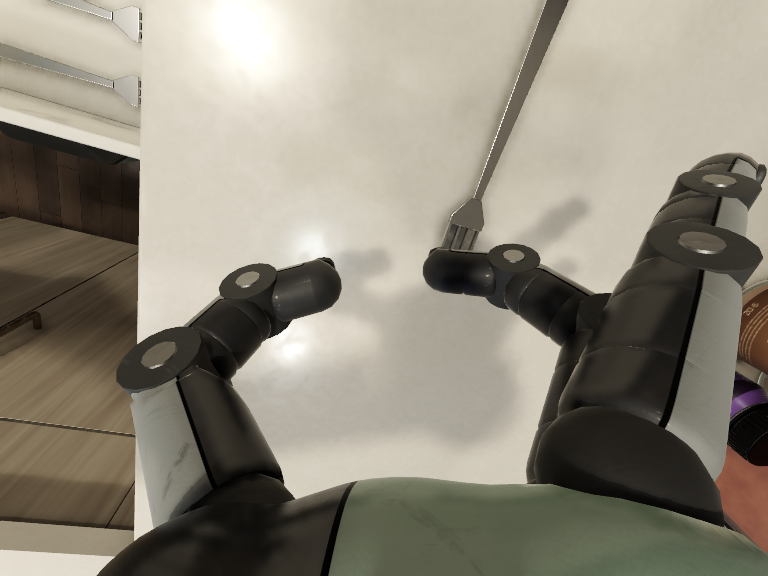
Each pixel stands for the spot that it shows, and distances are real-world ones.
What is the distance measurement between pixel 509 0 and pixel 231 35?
149mm

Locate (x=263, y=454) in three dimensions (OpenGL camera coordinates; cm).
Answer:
(-2.5, -3.5, -6.9)

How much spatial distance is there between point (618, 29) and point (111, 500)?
653 millimetres

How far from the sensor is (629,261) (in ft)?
0.824

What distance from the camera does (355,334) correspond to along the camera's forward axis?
25.6 centimetres

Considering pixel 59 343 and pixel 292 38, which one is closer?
pixel 292 38

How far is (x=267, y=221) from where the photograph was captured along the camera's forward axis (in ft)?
0.704

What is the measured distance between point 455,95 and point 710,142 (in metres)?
0.176

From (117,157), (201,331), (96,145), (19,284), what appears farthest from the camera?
(117,157)

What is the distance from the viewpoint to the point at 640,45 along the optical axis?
19.2 cm

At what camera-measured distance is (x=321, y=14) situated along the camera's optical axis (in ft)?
0.569

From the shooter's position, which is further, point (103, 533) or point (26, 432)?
point (26, 432)

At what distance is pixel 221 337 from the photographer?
95mm

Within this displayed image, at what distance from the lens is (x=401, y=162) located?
207mm

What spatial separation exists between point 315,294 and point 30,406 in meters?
0.629

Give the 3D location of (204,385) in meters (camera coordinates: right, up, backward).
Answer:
(-0.043, -0.023, -0.079)

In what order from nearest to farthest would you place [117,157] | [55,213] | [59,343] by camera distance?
[59,343]
[117,157]
[55,213]

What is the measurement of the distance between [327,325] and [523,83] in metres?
0.199

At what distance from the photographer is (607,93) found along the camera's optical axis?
0.661 ft

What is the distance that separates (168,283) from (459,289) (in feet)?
0.677

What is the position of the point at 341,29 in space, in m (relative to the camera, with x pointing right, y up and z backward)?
(-0.023, 0.137, -0.177)

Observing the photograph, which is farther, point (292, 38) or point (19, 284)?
point (19, 284)

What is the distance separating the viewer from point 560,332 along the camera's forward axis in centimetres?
9.0
